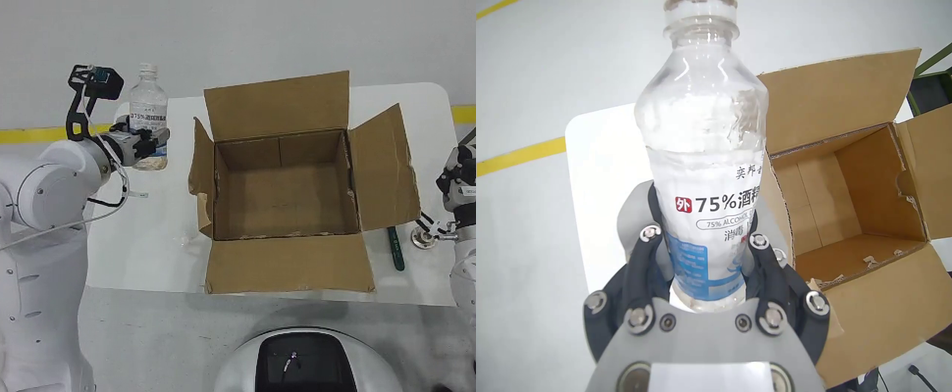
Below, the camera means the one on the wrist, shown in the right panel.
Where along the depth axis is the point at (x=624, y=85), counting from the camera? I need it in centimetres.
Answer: 110.4 cm
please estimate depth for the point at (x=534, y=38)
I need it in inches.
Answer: 43.7 in
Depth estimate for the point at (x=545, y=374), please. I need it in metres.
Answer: 0.917 m
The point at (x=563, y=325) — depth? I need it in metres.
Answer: 0.959 m
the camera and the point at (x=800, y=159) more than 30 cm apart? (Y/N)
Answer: Y
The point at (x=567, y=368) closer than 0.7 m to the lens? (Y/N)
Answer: N
